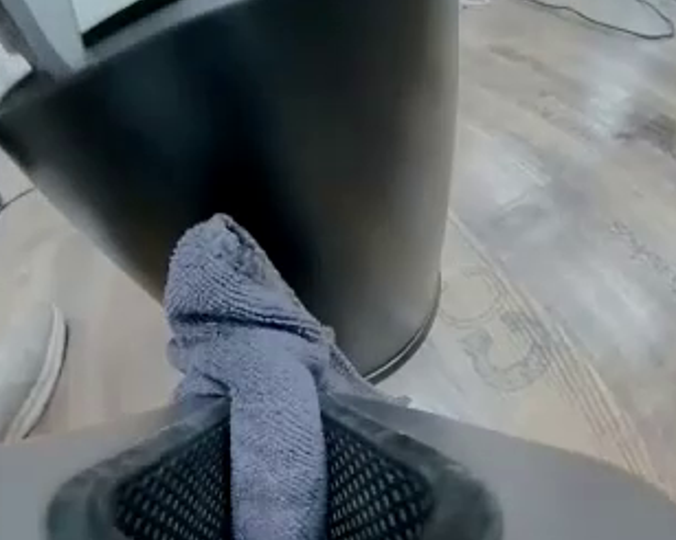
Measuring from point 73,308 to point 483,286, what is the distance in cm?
47.1

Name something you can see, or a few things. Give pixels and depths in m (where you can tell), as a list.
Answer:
- trash bin [303,93]
- cloth [233,323]: 0.093 m

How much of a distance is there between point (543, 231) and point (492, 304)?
9.8 cm

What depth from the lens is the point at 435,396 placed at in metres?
0.247

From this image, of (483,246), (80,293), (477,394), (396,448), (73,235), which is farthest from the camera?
(73,235)

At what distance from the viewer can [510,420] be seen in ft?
0.749

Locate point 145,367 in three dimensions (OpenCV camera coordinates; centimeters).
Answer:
(-18.8, 10.3, 29.4)

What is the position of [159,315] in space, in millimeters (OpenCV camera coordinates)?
(-192, 53, 328)

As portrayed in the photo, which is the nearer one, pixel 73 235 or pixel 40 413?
pixel 40 413

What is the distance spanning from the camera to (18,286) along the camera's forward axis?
0.392 meters

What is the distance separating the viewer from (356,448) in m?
0.081

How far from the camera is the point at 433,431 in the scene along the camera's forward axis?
81 mm

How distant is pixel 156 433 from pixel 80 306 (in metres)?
0.398

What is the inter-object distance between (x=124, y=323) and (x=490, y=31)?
819 millimetres

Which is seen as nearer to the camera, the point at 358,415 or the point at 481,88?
the point at 358,415

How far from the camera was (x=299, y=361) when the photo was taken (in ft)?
0.312

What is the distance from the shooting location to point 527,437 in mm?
219

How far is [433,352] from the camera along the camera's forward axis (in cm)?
26.5
